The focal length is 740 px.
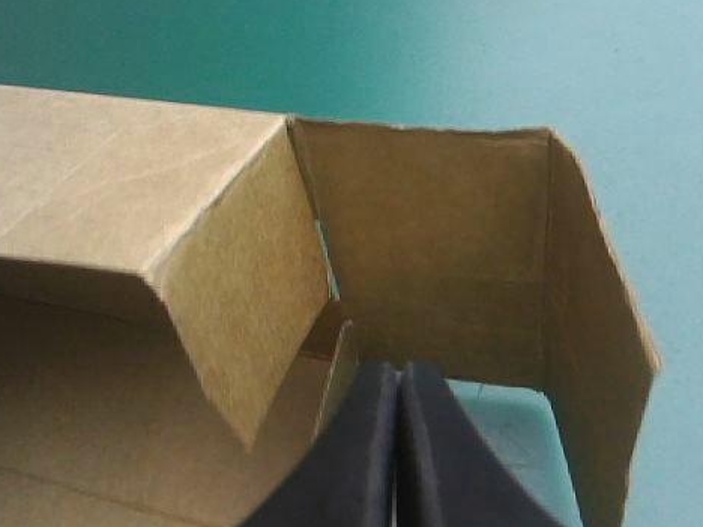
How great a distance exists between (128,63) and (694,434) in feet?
1.595

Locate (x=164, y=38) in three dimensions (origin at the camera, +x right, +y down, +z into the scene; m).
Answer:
(-0.153, -0.185, 0.610)

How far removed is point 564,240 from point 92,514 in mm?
285

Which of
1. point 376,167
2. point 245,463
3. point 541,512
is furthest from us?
point 245,463

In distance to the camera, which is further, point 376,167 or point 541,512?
point 376,167

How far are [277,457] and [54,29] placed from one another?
0.436 m

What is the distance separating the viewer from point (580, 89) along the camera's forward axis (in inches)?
20.16

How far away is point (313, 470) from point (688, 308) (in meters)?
0.387

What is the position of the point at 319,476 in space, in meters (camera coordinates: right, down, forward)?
(-0.004, 0.024, 0.085)

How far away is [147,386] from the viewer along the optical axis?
44.0 centimetres

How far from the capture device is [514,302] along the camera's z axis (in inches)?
13.41

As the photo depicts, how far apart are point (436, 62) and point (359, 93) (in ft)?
0.206

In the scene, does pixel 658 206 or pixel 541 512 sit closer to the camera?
pixel 541 512

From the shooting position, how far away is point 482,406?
41.3cm

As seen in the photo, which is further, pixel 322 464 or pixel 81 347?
pixel 81 347

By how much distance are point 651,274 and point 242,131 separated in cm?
27.2

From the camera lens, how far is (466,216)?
0.999 feet

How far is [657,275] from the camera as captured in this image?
0.433 meters

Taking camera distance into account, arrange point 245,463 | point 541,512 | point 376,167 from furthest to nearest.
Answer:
point 245,463, point 376,167, point 541,512

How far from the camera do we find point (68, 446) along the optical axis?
0.428m

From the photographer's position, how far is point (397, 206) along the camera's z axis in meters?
0.310

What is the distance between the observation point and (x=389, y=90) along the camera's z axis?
21.30 inches

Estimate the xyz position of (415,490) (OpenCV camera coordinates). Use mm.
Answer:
(8, 27, 91)
